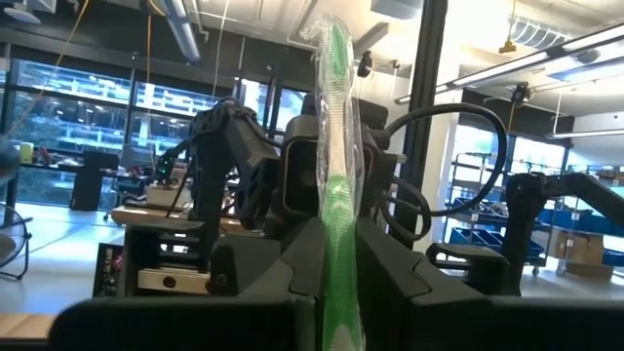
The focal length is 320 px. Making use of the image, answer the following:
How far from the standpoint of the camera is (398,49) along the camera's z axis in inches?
165.76

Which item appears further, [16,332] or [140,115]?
[140,115]

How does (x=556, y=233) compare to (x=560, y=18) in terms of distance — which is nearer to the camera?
(x=560, y=18)

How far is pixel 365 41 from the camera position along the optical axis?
4079 mm

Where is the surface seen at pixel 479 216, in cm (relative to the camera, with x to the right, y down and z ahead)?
(242.8, 56.4, 462.1)

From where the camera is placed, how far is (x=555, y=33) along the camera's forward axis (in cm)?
293.3

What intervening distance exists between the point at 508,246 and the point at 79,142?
15.047 ft

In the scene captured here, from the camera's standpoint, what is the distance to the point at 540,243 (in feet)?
15.905

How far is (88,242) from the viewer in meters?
3.404

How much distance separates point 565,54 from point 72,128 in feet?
16.739

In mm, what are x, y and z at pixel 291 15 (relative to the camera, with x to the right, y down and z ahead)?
(-287, -2042, 3927)

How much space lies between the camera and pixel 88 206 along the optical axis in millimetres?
3733

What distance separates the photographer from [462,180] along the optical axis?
15.661 feet

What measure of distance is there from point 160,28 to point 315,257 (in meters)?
4.791

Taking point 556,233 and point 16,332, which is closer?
point 16,332

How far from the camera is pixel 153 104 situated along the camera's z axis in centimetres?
400.9

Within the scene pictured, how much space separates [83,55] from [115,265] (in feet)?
9.965
